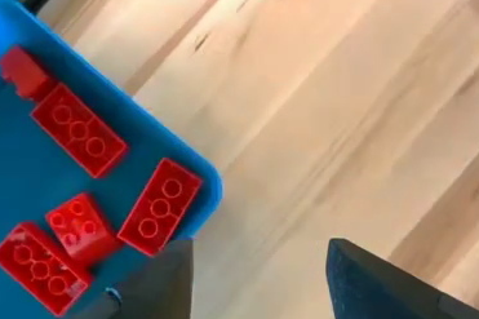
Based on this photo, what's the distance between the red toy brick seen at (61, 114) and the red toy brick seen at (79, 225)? about 79 mm
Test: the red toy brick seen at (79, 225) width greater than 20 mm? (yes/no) yes
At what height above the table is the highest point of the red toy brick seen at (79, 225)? about 25 mm
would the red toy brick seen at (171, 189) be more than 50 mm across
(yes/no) no
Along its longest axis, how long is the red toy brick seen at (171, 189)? about 64 mm
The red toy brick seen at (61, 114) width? about 32 mm
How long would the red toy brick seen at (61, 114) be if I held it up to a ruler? about 67 mm
